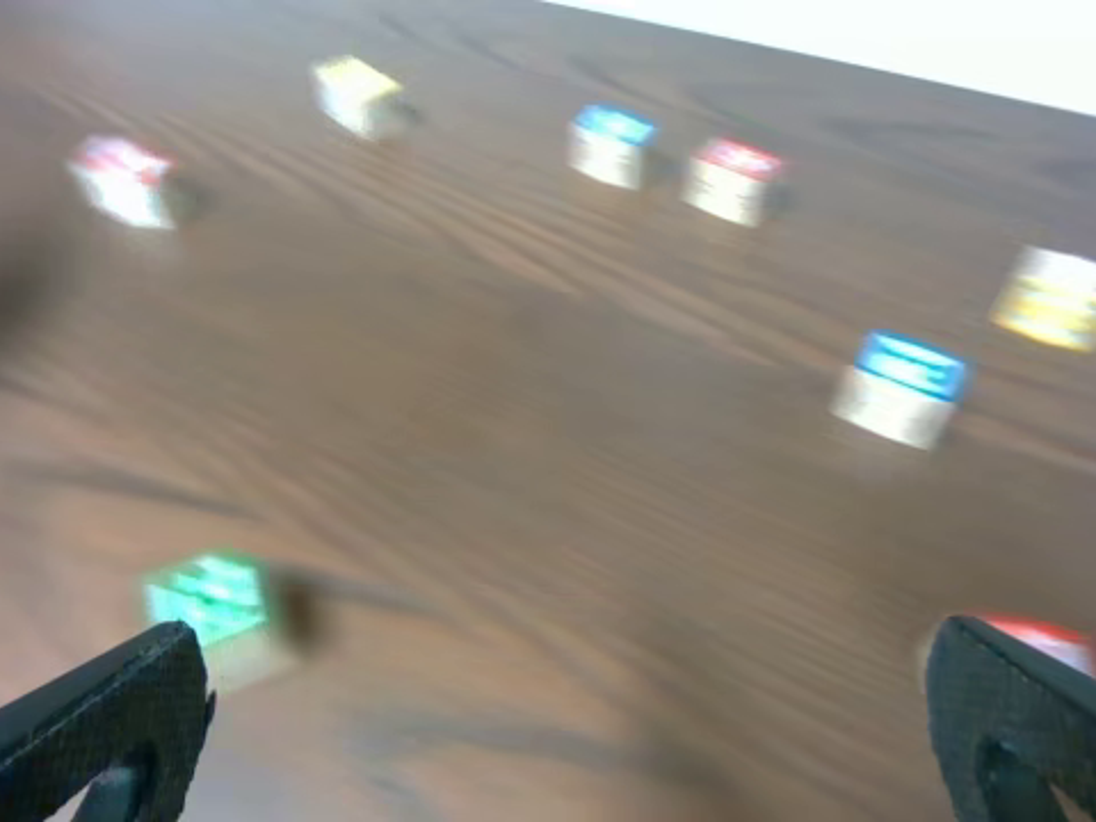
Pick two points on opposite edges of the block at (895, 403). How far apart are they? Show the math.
Physical span: about 4.2 cm
Edge pixels: (881, 436), (921, 343)
Span in the image = sqrt((921 - 881)^2 + (436 - 343)^2) = 101 px
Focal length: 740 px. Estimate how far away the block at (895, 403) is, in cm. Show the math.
Depth = focal length * physical span / span in the image = 740 * 4.2 / 101 = 30.8 cm
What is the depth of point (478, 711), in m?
0.243
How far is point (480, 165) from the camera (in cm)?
46.6
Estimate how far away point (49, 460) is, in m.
0.315
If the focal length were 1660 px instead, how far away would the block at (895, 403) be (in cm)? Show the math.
Depth = focal length * physical span / span in the image = 1660 * 4.2 / 101 = 69.0 cm
